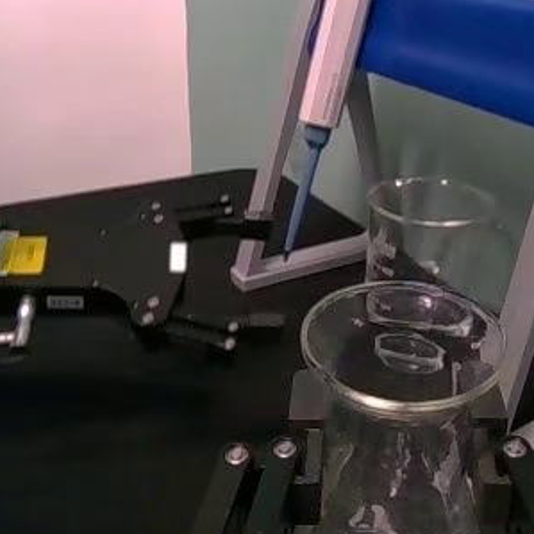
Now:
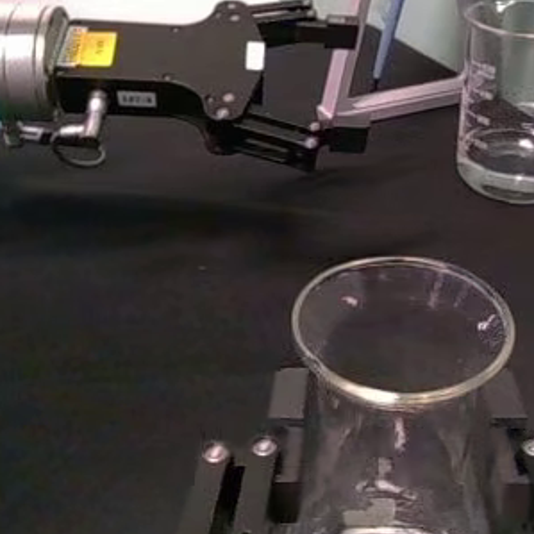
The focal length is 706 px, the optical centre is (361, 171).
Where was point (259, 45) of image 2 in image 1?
[182, 245]
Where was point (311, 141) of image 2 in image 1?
[230, 342]
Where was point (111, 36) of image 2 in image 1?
[42, 241]
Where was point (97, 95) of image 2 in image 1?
[27, 301]
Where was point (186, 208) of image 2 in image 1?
[103, 385]
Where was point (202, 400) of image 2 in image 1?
out of view
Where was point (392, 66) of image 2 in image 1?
[304, 224]
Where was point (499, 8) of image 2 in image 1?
[398, 184]
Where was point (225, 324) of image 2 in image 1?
[144, 514]
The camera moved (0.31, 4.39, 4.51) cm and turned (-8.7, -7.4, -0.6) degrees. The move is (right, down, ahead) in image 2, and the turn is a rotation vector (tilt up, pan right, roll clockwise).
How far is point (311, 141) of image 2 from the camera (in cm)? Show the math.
In image 1: (230, 342)
Lens distortion: small
Without the rotation = (230, 342) rotated by (8.7, 7.4, 0.6) degrees = (324, 229)
Shift in y = 229 − 141 = 88 px
Pixels from centre = 229 − 171 = 58 px
Depth = (focal length × move down − pixels from centre × move ahead) / shift = (706 × 4.39 − 58 × 4.51) / 88 = (3099.34 − 261.58) / 88 = 2837.76 / 88 = 32.2 cm
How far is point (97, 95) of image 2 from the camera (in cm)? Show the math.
In image 1: (27, 301)
Lens distortion: small
Without the rotation = (27, 301) rotated by (8.7, 7.4, 0.6) degrees = (136, 186)
Shift in y = 186 − 95 = 91 px
Pixels from centre = 186 − 171 = 15 px
Depth = (focal length × move down − pixels from centre × move ahead) / shift = (706 × 4.39 − 15 × 4.51) / 91 = (3099.34 − 67.65) / 91 = 3031.69 / 91 = 33.3 cm
